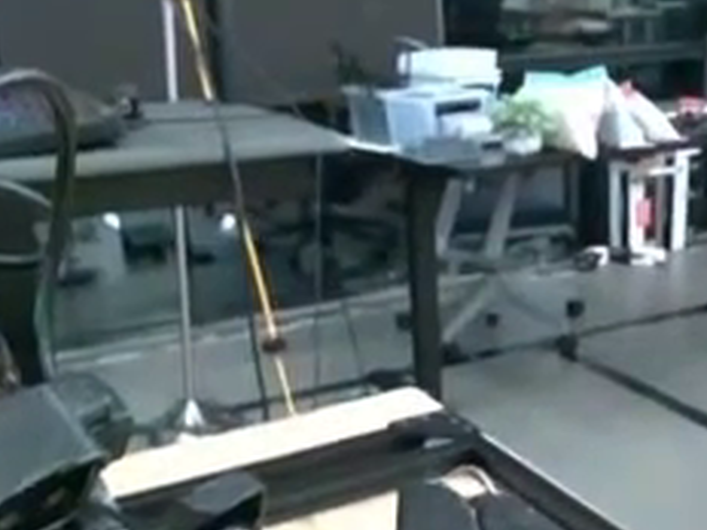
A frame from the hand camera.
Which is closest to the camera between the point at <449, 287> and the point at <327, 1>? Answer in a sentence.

That would be the point at <327, 1>.

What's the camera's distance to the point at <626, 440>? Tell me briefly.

About 8.9 ft.

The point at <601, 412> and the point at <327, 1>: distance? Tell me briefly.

Around 4.8 ft, point to point.

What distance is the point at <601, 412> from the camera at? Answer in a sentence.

It's about 9.6 ft away.

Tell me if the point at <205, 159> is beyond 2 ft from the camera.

Yep.

